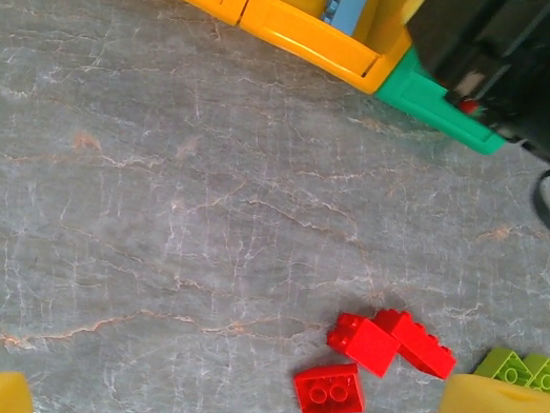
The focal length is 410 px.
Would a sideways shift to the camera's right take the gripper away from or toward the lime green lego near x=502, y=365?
toward
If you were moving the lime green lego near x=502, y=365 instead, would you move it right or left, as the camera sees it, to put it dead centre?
left
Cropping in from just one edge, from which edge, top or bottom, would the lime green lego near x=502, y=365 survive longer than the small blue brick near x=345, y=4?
top
